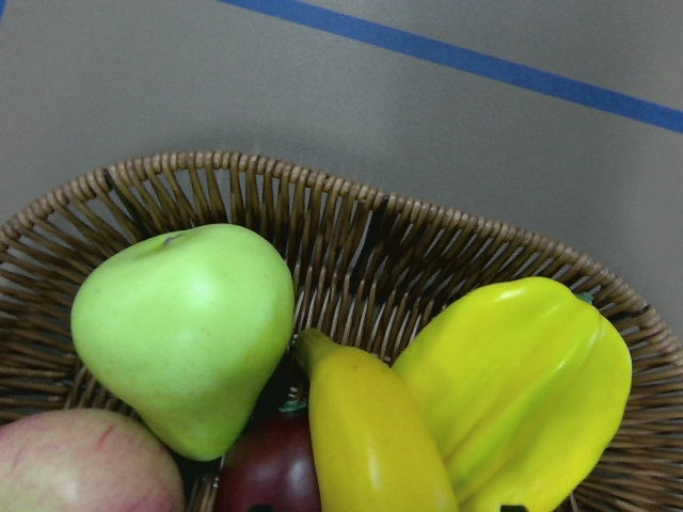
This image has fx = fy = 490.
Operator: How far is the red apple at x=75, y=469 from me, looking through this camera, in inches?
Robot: Close to 5.9 in.
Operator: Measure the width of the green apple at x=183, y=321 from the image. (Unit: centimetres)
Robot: Somewhere near 7.1 cm.
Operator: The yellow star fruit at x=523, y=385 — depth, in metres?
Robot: Around 0.153 m.
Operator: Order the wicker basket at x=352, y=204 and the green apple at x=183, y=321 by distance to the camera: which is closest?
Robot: The nearer one is the green apple.
